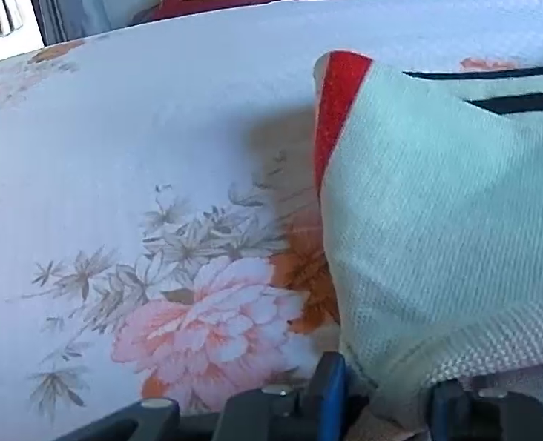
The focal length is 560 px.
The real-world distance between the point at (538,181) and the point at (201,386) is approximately 150 mm.
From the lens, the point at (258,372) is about 174 mm away.
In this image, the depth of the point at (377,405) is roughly 130 mm.
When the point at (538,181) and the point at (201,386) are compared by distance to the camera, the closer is the point at (201,386).
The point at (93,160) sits 315 mm from the camera.
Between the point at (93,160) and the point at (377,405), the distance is 242 mm.
